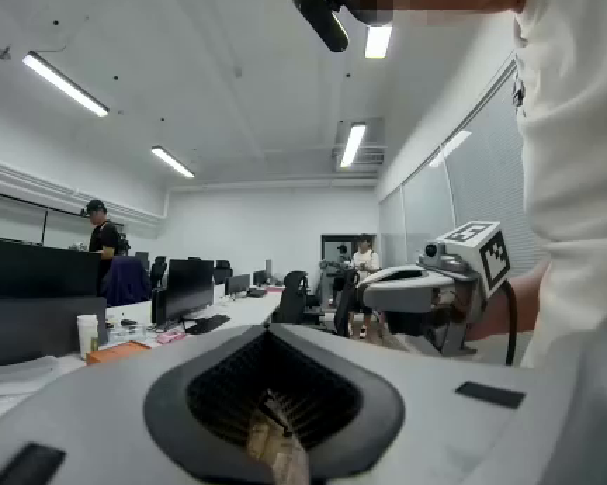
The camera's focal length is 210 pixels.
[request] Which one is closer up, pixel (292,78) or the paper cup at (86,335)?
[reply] The paper cup at (86,335) is closer.
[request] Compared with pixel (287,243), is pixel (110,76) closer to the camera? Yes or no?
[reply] yes
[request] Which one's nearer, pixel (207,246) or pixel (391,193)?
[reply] Pixel (391,193).
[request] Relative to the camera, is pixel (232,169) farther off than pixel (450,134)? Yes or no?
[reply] yes
